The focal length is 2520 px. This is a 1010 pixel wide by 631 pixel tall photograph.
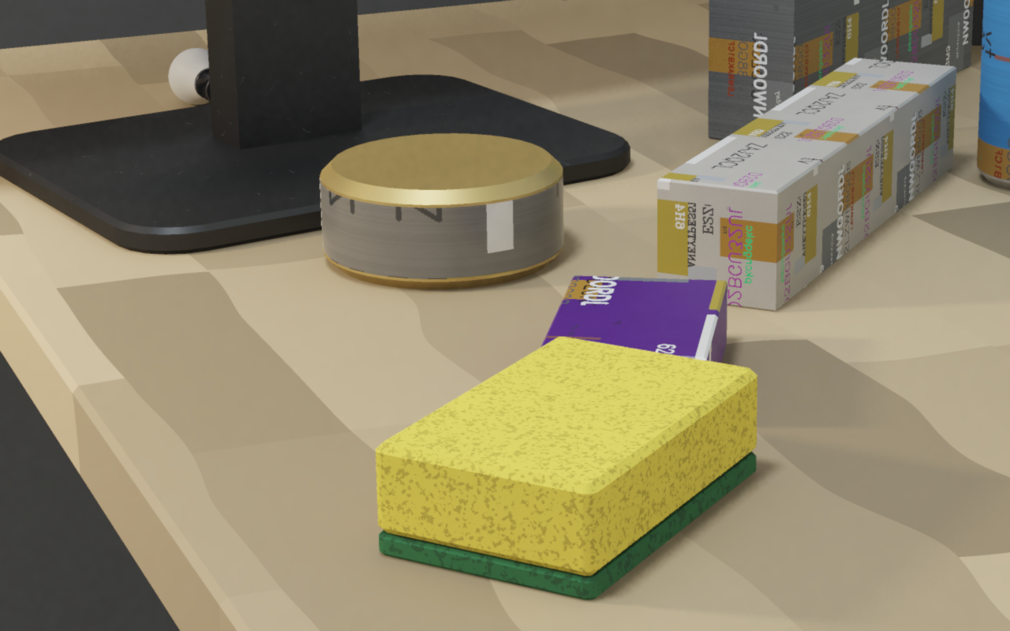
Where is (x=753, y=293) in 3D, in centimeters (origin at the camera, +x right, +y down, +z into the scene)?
(8.1, -0.7, 82.6)

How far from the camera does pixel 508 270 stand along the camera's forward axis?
2.804ft

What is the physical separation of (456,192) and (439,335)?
0.195 feet

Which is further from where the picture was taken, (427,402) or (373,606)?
(427,402)

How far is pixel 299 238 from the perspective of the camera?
91.5 centimetres

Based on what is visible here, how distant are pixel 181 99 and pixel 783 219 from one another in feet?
1.242

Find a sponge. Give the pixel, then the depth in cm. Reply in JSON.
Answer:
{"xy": [567, 465], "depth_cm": 61.8}

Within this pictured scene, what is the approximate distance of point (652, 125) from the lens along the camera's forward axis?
3.498 ft

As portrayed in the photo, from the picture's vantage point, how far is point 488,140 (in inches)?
35.62

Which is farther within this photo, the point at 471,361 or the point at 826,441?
the point at 471,361

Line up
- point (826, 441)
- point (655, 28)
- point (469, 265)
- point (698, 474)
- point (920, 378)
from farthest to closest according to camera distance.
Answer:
point (655, 28) → point (469, 265) → point (920, 378) → point (826, 441) → point (698, 474)

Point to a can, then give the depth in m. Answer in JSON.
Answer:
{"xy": [442, 210], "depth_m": 0.841}

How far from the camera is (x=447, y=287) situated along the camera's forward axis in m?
0.853

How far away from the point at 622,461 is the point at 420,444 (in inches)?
2.04

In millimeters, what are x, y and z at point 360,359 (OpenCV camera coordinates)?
(-45, 14, 788)

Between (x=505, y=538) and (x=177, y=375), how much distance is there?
189 millimetres

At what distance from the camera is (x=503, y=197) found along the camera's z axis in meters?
0.846

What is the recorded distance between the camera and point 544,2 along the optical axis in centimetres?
131.9

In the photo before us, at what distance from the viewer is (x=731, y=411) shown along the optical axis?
670 millimetres
